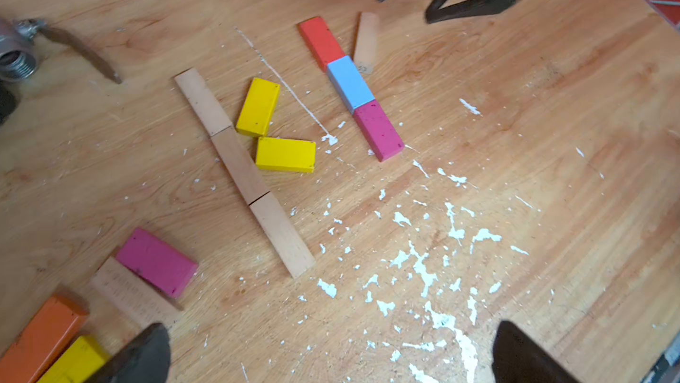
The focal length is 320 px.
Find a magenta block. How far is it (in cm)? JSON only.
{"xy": [165, 268], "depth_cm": 27.1}
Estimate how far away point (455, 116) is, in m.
0.375
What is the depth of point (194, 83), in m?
0.334
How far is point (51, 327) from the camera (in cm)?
24.8
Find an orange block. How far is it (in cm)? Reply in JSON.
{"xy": [57, 322], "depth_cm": 25.0}
